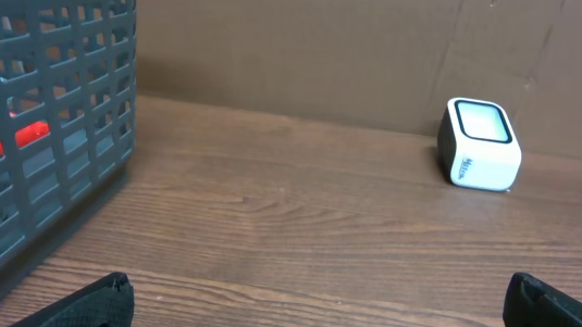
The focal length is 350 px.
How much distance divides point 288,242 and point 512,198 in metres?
0.327

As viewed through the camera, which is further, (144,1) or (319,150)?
(144,1)

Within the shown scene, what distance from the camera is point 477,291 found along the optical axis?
0.316 metres

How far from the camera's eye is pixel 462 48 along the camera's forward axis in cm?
54.5

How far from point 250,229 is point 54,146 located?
18.5 cm

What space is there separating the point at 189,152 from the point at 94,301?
419mm

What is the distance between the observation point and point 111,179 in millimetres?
414

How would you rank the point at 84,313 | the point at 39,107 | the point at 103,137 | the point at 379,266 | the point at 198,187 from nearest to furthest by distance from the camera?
the point at 84,313
the point at 39,107
the point at 379,266
the point at 103,137
the point at 198,187

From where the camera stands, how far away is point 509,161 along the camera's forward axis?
1.473 feet

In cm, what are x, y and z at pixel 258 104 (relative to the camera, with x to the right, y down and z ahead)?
(-5.7, -10.5, 64.2)

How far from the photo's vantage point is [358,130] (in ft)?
1.982

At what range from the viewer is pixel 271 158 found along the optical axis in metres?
0.497

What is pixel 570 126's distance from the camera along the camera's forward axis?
575 mm

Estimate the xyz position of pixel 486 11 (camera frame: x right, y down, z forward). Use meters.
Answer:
(0.297, -0.231, 0.516)

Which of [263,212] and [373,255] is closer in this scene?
[373,255]

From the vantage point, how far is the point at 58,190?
1.060ft

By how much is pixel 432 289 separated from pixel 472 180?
0.701 feet

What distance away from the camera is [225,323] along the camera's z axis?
0.271 meters

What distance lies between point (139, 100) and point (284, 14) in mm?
288

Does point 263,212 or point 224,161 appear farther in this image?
point 224,161

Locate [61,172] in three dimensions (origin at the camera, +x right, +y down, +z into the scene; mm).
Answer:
(-200, 8, 319)

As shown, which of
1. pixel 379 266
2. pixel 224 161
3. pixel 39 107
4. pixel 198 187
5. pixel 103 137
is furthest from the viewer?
pixel 224 161

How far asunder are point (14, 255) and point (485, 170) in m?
0.512
